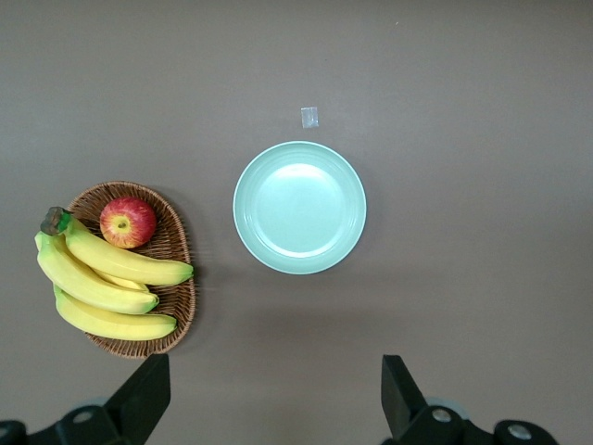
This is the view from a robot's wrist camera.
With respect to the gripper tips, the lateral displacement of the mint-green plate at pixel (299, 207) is 1.0 cm to the right.
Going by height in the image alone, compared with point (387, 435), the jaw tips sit higher.
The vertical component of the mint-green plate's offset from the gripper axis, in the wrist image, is 5.8 cm up.
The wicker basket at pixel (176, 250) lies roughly 43.8 cm from the fingertips.
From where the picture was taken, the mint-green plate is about 55.2 cm away.
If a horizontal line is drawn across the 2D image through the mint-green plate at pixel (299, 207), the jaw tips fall below it.
